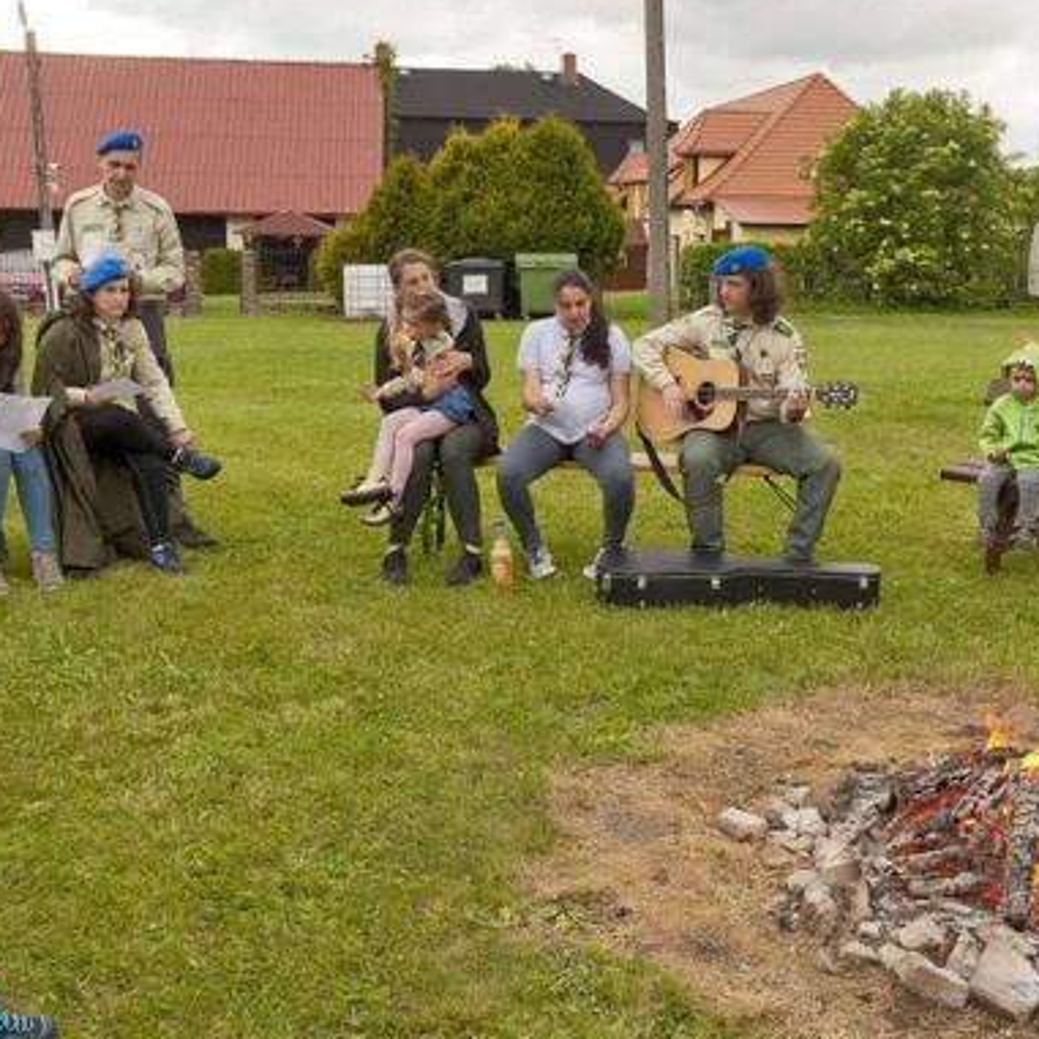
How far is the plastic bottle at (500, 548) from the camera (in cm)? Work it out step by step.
Opposite edges: (500, 518), (503, 587)
Actual size ≈ 34.7 cm
Size in pixels = √((503 − 500)² + (587 − 518)²) = 69 px
Focal length ≈ 1400 px
Distance from the camera = focal length × actual size ÷ size in pixels = 1400 × 34.7 ÷ 69 = 704.1 cm
